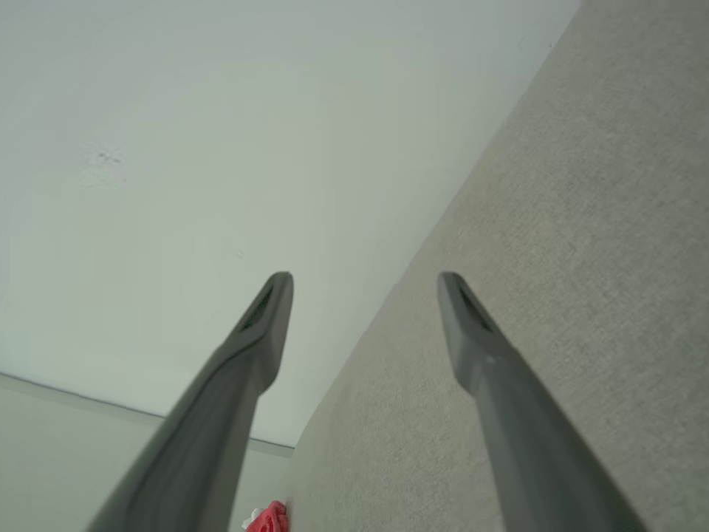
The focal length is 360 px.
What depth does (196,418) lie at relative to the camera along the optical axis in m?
0.067

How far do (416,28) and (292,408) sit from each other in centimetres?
92.0

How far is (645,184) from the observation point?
190mm

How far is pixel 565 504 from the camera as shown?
5.3 cm

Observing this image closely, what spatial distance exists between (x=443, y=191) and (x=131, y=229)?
1.992 ft

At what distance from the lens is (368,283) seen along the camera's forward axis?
0.749 m

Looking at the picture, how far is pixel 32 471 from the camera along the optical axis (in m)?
0.882

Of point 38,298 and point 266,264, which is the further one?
point 38,298

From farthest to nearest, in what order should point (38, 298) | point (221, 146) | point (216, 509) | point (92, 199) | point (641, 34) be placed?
point (38, 298), point (92, 199), point (221, 146), point (641, 34), point (216, 509)

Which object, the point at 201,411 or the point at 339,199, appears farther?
the point at 339,199

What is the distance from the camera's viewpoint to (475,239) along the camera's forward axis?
33.8 centimetres

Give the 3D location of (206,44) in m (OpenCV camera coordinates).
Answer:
(-0.220, -0.331, 0.531)

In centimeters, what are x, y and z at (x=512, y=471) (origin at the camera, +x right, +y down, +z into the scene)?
(2.8, 3.6, 6.3)

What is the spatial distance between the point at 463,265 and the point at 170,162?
1.806 ft

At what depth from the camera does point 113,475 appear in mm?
916

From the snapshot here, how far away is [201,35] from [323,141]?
0.761 feet

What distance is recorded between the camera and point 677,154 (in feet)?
0.585

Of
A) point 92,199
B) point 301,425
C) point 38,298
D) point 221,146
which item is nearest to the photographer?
point 221,146

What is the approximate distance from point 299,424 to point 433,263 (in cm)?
81.7

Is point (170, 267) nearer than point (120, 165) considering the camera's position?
No

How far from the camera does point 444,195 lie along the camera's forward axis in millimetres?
634

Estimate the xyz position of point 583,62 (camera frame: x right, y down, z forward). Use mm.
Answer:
(189, -168, 286)

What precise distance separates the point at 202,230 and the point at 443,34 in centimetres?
53.7
